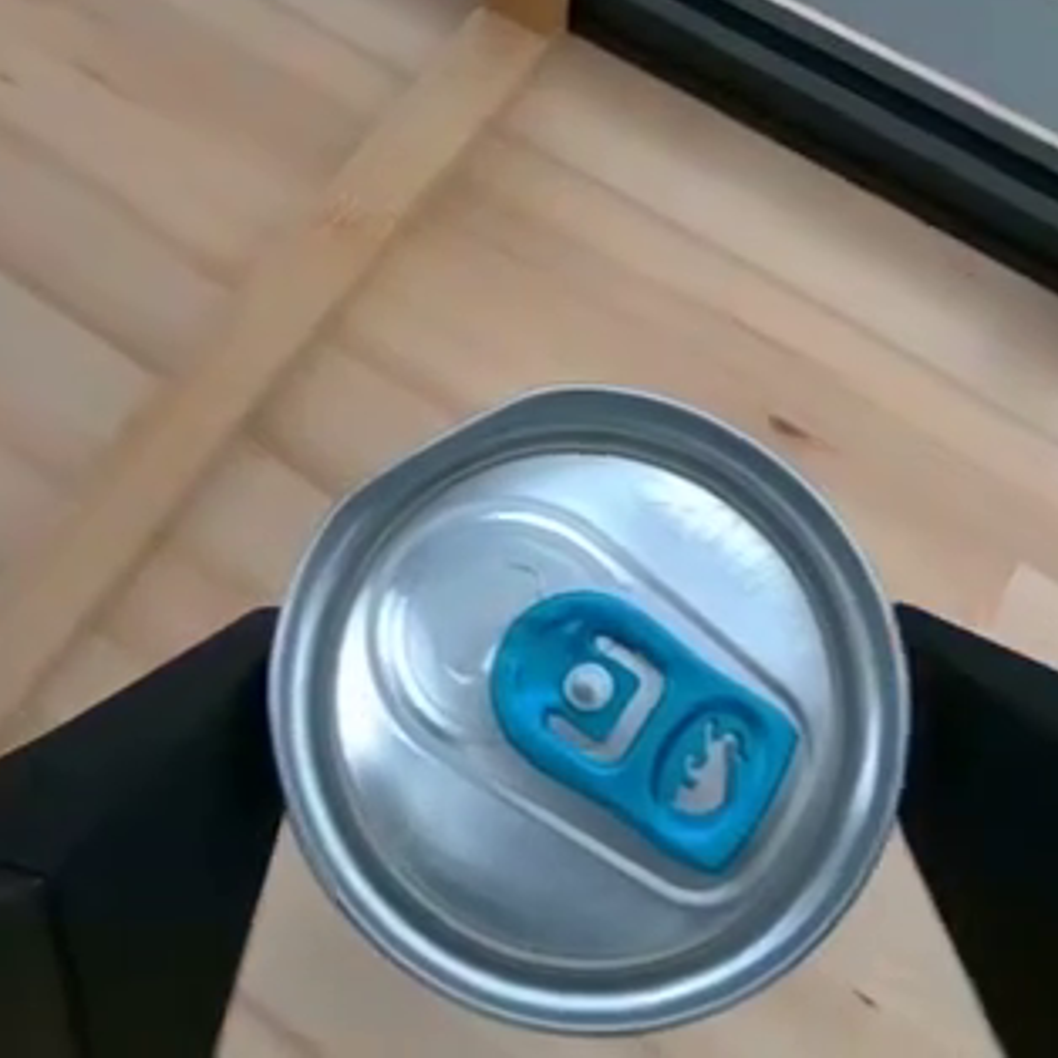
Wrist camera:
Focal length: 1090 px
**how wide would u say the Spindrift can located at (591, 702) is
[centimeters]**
It measures about 5.0 centimeters.

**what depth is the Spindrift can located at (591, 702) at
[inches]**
The depth is 3.4 inches.

